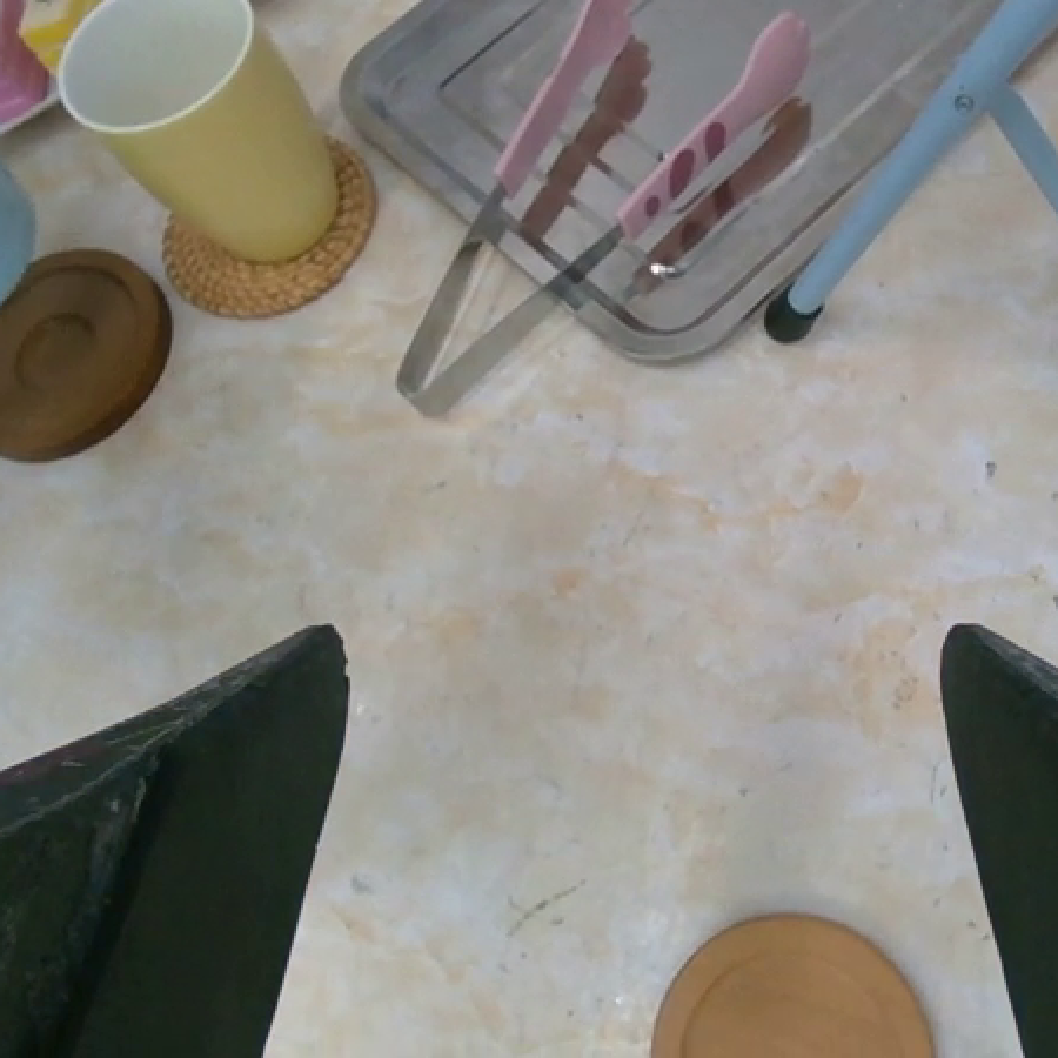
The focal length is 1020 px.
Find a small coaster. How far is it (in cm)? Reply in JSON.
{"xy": [50, 375], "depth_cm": 47.0}
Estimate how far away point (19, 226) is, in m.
0.392
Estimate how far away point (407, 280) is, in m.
0.467
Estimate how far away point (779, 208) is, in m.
0.450
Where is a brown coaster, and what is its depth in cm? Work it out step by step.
Position in the image: (791, 990)
Edges: (671, 988), (908, 988)
Size in the image = 908 - 671 = 237 px
Actual size ~ 7.7 cm
Depth = focal length * actual size / size in the image = 1020 * 7.7 / 237 = 33.1 cm
